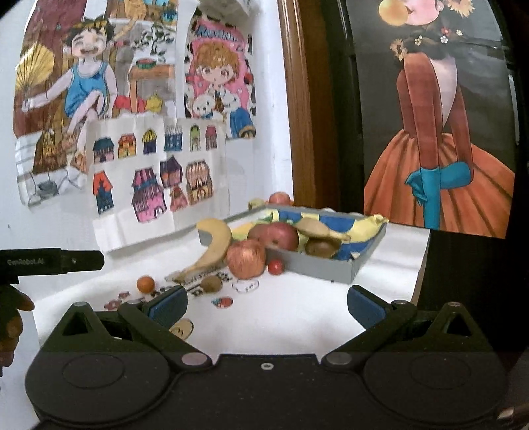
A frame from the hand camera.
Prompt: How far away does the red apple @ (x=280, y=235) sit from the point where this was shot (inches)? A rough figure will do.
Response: 16 in.

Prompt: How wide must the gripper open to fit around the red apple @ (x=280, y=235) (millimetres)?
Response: 44 mm.

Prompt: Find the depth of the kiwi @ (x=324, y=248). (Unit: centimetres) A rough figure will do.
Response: 40 cm.

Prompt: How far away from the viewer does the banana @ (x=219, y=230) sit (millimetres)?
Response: 450 mm.

